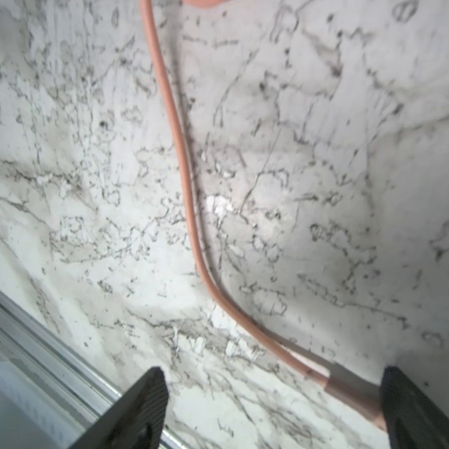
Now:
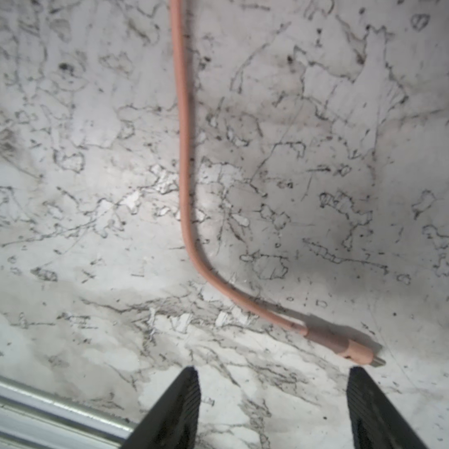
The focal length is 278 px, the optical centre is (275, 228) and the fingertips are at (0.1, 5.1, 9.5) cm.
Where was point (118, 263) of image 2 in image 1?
[148, 282]
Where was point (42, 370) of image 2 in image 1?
[110, 365]
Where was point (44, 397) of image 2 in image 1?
[113, 387]
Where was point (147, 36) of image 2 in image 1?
[149, 89]
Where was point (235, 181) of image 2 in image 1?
[227, 212]
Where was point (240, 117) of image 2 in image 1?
[224, 149]
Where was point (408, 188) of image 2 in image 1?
[421, 220]
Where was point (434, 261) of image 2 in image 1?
out of view
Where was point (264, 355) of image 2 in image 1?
[274, 397]
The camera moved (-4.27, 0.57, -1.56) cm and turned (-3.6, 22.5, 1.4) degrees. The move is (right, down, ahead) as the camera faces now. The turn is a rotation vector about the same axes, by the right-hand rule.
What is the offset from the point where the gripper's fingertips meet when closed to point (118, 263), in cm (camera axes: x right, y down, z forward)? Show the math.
In image 1: (148, 282)
Lens distortion: small
Without the rotation = (148, 282) rotated by (3.6, -22.5, -1.4) degrees = (-19, 284)
Parallax in x = -19 - 118 = -137 px
Pixels from centre = -19 - 275 = -294 px
Depth = (focal length * move right - pixels from centre * move ahead) / parallax = (278 * (-4.27) - (-294) * (-1.56)) / (-137) = (-1187.06 - 458.64) / (-137) = -1645.7 / (-137) = 12.0 cm
Right of the camera = (x - centre x) * depth / focal length = (118 - 275) * 12.0 / 278 = -6.8 cm
Down from the camera = (y - centre y) * depth / focal length = (263 - 228) * 12.0 / 278 = 1.5 cm
From the fingertips = (right, down, depth) - fingertips = (-6.8, 1.5, 12.0) - (0.1, 5.1, 9.5) = (-6.9, -3.6, 2.5) cm
Between the fingers? no
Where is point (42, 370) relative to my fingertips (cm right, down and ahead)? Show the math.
In image 1: (110, 365)
Lens distortion: small
Without the rotation = (110, 365) rotated by (3.6, -22.5, -1.4) degrees = (-78, 402)
Parallax in x = -78 - 42 = -120 px
Pixels from centre = -78 - 275 = -353 px
Depth = (focal length * move right - pixels from centre * move ahead) / parallax = (278 * (-4.27) - (-353) * (-1.56)) / (-120) = (-1187.06 - 550.68) / (-120) = -1737.74 / (-120) = 14.5 cm
Right of the camera: about -12.1 cm
Down from the camera: about 6.9 cm
From the fingertips = (right, down, depth) - fingertips = (-12.1, 6.9, 14.5) - (0.1, 5.1, 9.5) = (-12.2, 1.8, 5.0) cm
Between the fingers? no
